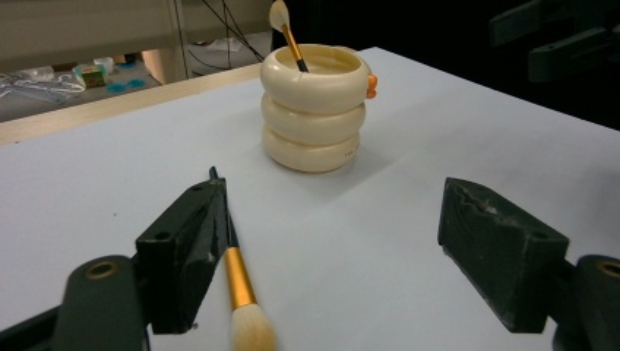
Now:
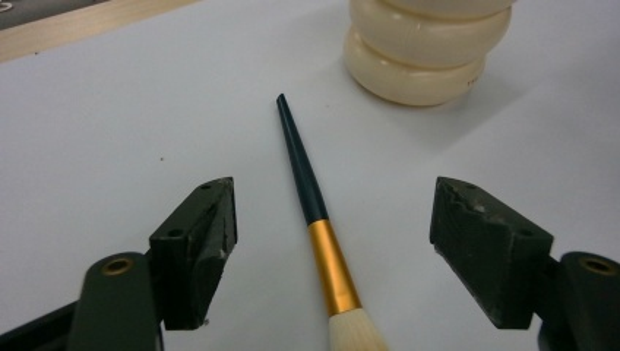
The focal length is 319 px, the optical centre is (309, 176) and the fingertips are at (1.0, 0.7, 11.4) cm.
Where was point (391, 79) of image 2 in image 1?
[293, 154]
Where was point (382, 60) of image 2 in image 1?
[288, 143]
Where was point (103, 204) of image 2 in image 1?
[59, 248]
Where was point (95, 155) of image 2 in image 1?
[58, 214]
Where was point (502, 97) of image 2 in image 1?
[377, 164]
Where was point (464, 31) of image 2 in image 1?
[333, 120]
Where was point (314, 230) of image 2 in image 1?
[227, 253]
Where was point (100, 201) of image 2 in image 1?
[57, 246]
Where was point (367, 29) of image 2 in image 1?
[274, 123]
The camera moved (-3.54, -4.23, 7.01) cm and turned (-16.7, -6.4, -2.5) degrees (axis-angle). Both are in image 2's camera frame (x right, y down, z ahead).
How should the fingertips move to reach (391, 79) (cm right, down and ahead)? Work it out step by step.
Same point in image 1: (293, 154)
Lens distortion: small
With the camera's turn undone = (293, 154) rotated by (16.7, 6.4, 2.5) degrees = (332, 56)
Shift in x = 332 - 391 = -59 px
Pixels from centre = 332 - 309 = 23 px
Depth = (focal length · move right - pixels from centre · move ahead) / shift = (319 · (-3.54) - 23 · 7.01) / (-59) = (-1129.26 - 161.23) / (-59) = -1290.49 / (-59) = 21.9 cm
Right of the camera = (x - centre x) · depth / focal length = (391 - 309) · 21.9 / 319 = 5.6 cm
Down from the camera = (y - centre y) · depth / focal length = (79 - 176) · 21.9 / 319 = -6.7 cm
From the fingertips = (right, down, depth) - fingertips = (5.6, -6.7, 21.9) - (1.0, 0.7, 11.4) = (4.6, -7.4, 10.5) cm
Is that point where the fingertips would close? no
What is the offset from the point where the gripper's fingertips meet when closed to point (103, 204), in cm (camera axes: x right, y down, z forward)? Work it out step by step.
Same point in image 1: (59, 248)
Lens distortion: small
With the camera's turn undone = (59, 248) rotated by (16.7, 6.4, 2.5) degrees = (115, 143)
Shift in y = 143 - 204 = -61 px
Pixels from centre = 143 - 176 = -33 px
Depth = (focal length · move down - pixels from centre · move ahead) / shift = (319 · (-4.23) - (-33) · 7.01) / (-61) = (-1349.37 - (-231.33)) / (-61) = -1118.04 / (-61) = 18.3 cm
Right of the camera ≈ -12.0 cm
Down from the camera ≈ 1.6 cm
From the fingertips = (right, down, depth) - fingertips = (-12.0, 1.6, 18.3) - (1.0, 0.7, 11.4) = (-13.0, 0.9, 6.9) cm
Is that point where the fingertips would close? no
